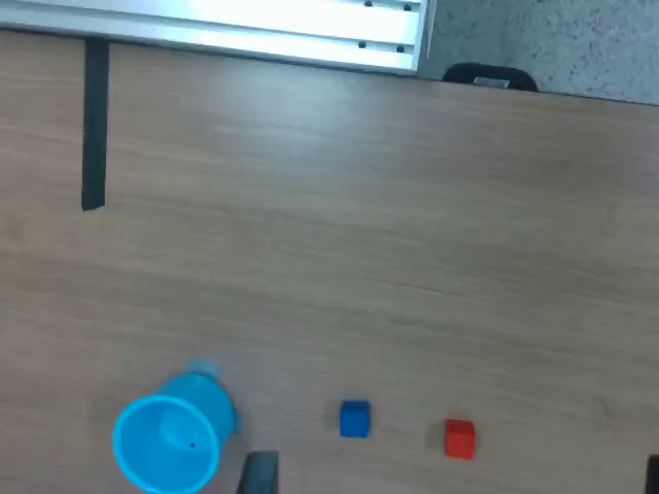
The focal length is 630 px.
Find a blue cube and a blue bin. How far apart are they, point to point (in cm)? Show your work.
Blue cube: pixel (355, 412), depth ≈ 58.6 cm
Blue bin: pixel (170, 434), depth ≈ 63.9 cm
Gap across the image ≈ 18.8 cm
Depth gap = 63.9 - 58.6 = 5.3 cm
Total distance = sqrt(gap across the image^2 + depth gap^2) = sqrt(18.8^2 + 5.3^2) = 19.5 cm
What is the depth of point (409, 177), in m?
0.56
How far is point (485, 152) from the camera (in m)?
0.54
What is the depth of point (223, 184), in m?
0.58
